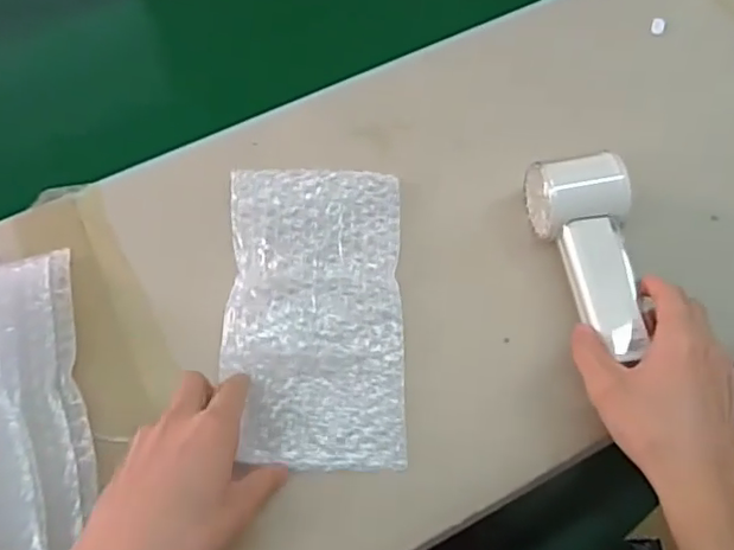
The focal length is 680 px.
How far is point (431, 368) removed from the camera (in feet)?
1.528

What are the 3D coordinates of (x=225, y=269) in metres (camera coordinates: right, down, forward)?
(-0.103, -0.004, 0.501)

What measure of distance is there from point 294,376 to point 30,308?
17.5cm

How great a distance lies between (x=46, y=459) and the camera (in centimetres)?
40.3

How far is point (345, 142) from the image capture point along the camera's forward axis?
0.532 metres

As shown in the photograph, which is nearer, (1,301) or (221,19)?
(1,301)

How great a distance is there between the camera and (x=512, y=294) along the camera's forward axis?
48.5 cm

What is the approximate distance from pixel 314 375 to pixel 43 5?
434 millimetres

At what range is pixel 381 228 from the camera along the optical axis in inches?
19.70

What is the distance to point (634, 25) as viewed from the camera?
0.595 metres

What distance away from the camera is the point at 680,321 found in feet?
1.314

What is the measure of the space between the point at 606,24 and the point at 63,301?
1.627ft

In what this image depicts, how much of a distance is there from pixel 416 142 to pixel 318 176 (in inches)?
3.21

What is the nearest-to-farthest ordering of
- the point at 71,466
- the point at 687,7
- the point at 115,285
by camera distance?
the point at 71,466
the point at 115,285
the point at 687,7

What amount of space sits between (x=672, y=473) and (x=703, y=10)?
0.418m

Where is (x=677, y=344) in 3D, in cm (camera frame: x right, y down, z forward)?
(17.6, 3.9, 38.8)

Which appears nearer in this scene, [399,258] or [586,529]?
[399,258]

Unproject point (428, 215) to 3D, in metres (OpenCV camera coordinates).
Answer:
(0.046, -0.044, 0.507)

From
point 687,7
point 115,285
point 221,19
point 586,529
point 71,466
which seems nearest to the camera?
point 71,466

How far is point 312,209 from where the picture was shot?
505 mm

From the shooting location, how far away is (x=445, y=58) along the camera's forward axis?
56.7cm

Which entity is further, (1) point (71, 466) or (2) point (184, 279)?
(2) point (184, 279)

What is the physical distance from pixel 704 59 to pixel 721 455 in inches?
14.59
